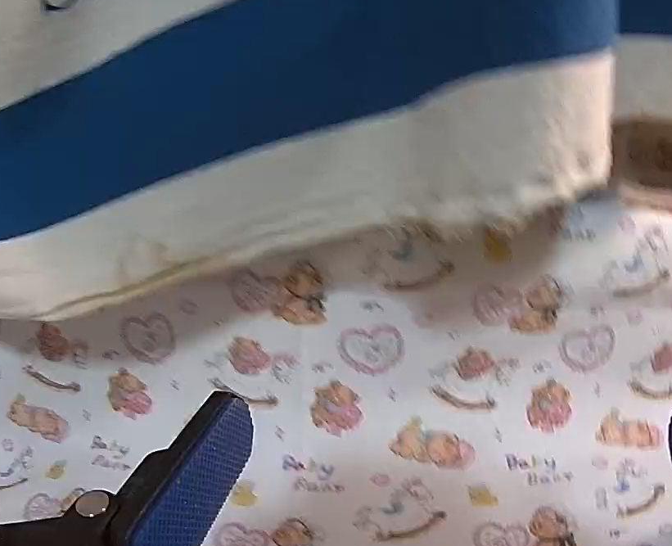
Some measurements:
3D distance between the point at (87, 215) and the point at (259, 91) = 0.096 metres
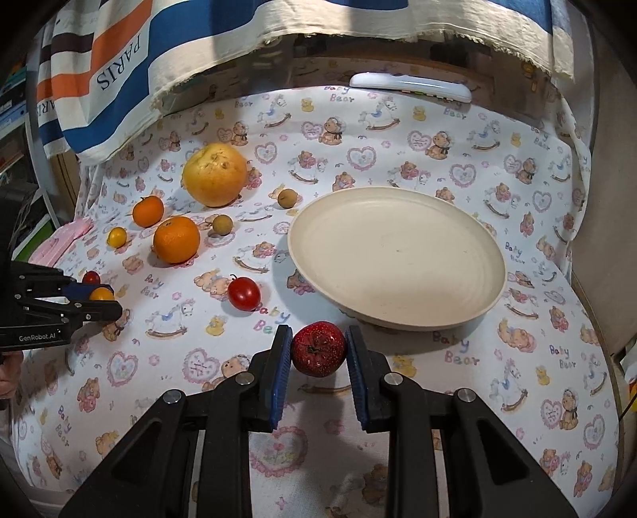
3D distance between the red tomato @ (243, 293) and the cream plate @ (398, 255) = 0.135 metres
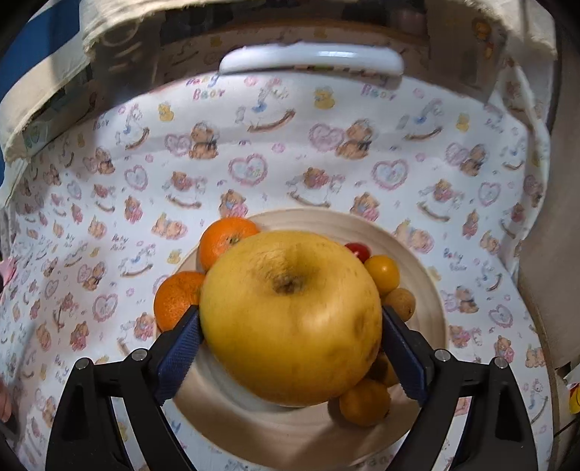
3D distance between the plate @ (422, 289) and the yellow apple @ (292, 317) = 0.121 metres
